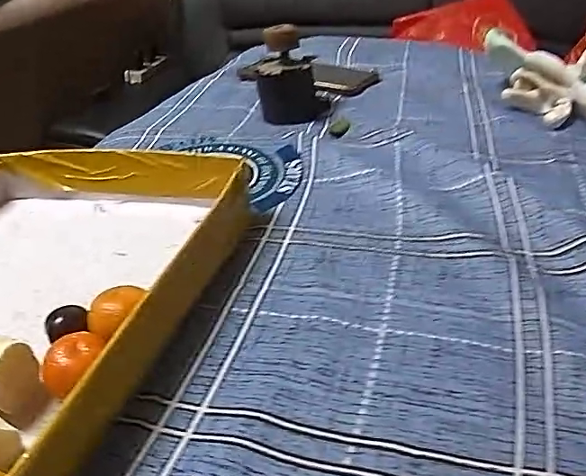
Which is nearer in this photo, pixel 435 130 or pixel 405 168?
pixel 405 168

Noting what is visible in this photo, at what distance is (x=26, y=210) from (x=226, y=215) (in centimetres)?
18.9

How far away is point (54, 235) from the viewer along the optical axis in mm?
368

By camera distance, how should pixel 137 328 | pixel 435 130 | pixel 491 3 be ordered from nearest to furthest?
pixel 137 328 → pixel 435 130 → pixel 491 3

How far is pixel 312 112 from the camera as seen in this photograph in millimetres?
526

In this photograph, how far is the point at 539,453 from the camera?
0.200 metres

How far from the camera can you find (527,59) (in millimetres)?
510

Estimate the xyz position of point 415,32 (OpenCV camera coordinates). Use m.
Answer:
(0.312, -0.482, 1.229)

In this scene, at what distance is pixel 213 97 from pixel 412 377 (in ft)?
1.425

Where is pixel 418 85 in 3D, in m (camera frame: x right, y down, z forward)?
(0.144, -0.167, 0.585)

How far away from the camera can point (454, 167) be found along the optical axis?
0.392 m

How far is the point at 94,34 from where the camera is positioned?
5.017 feet

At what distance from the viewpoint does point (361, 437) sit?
21.5 cm

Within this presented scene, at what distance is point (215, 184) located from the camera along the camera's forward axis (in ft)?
1.227

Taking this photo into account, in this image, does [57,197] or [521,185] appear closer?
[521,185]

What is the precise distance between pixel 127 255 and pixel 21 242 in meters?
0.092

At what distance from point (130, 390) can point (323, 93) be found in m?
0.446

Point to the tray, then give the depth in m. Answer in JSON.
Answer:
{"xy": [195, 239], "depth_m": 0.281}
